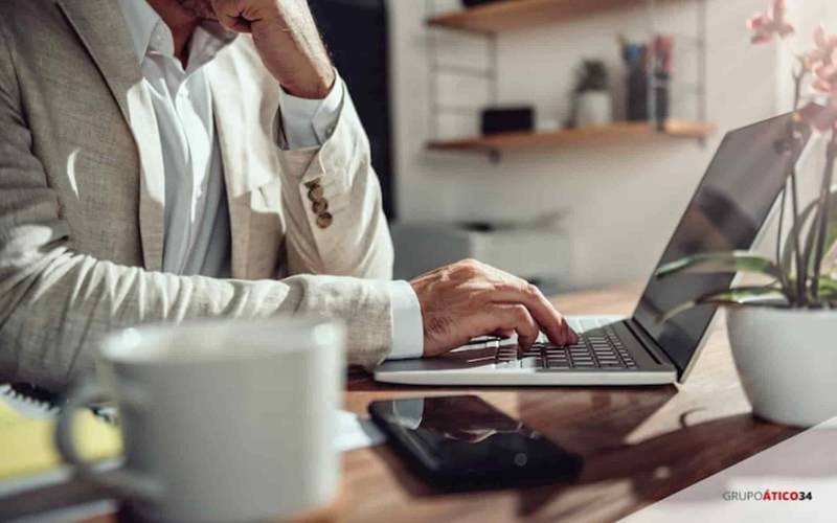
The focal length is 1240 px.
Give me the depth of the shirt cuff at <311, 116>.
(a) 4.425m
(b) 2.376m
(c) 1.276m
(c)
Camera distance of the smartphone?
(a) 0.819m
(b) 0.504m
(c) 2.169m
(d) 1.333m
(a)
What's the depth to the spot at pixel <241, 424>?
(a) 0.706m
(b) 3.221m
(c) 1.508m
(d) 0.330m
(a)
